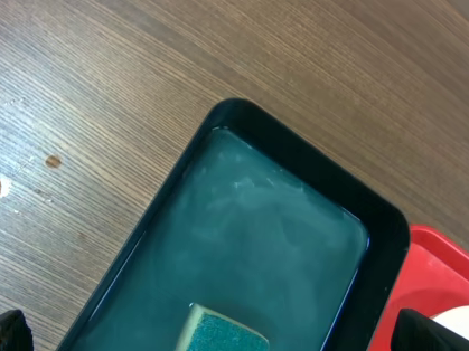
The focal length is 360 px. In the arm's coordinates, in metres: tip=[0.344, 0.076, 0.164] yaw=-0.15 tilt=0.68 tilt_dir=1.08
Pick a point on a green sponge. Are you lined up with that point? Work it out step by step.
Green sponge: pixel (223, 350)
Where the gripper would land, going straight down: (147, 289)
Gap right in the picture ≈ 0.049 m
Gap up in the picture ≈ -0.038 m
Picture right, in the arm's axes = (cos(yaw), sin(yaw)) = (cos(-0.15), sin(-0.15)) = (0.989, -0.149)
Picture up, in the arm's axes = (-sin(yaw), cos(yaw)) = (0.149, 0.989)
Move = gap right × picture right + gap up × picture up = 0.049 × (0.989, -0.149) + (-0.038) × (0.149, 0.989) = (0.043, -0.045) m
Target = tip + move = (0.344, 0.076) + (0.043, -0.045) = (0.387, 0.031) m
Length of the move = √(0.043² + (-0.045)²) = 0.062 m
Lined up (within 0.02 m)? 0.062 ≥ 0.02, so no
